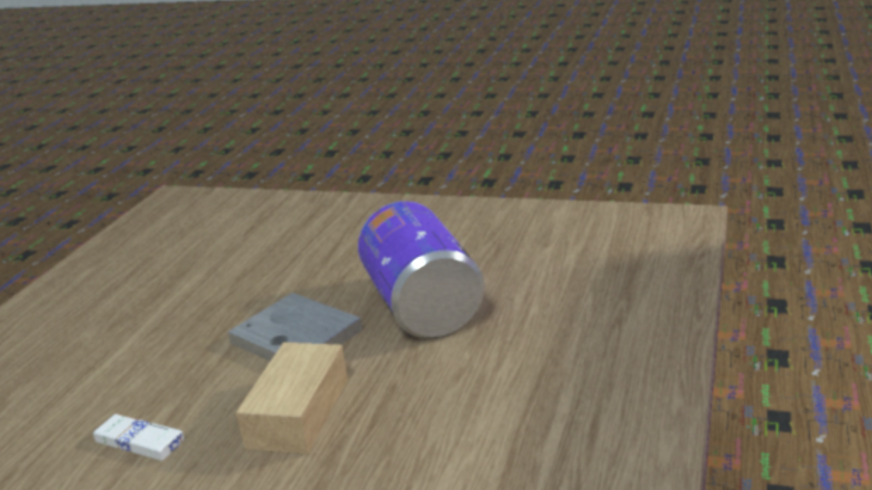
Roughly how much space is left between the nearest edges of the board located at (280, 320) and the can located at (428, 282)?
around 0.023 metres

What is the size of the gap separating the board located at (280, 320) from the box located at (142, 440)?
around 0.097 metres

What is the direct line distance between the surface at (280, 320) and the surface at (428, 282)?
around 0.142 metres

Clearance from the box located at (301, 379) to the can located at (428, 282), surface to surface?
around 0.050 metres

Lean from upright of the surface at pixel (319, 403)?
around 0 degrees

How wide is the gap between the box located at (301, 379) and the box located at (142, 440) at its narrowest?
around 0.047 metres

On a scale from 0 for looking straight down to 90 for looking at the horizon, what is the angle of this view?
around 63 degrees

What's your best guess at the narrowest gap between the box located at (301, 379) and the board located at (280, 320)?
around 0.004 metres

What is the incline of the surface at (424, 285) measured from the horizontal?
around 90 degrees

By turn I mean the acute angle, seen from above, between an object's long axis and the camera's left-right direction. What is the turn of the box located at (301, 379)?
around 77 degrees

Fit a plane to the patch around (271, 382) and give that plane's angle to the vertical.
around 90 degrees

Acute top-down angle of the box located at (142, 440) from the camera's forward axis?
around 61 degrees

